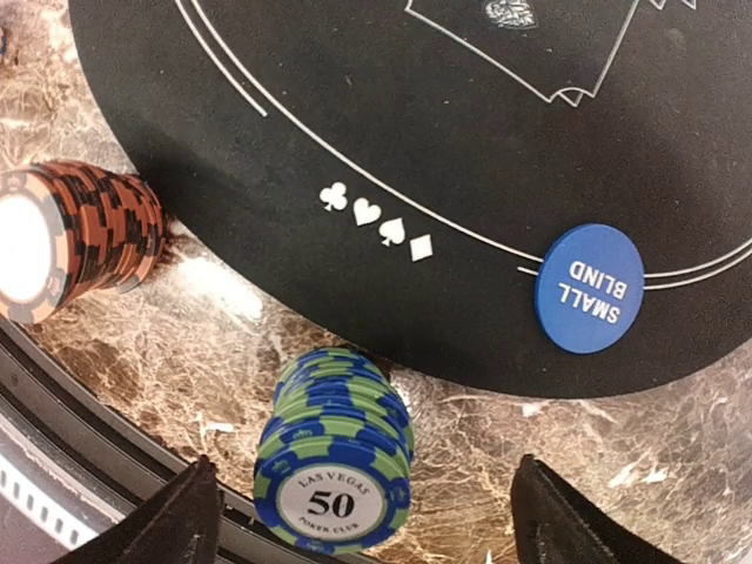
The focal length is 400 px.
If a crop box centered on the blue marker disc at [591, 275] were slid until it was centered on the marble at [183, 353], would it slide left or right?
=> Left.
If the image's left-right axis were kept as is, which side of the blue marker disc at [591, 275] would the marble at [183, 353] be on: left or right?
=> Left.
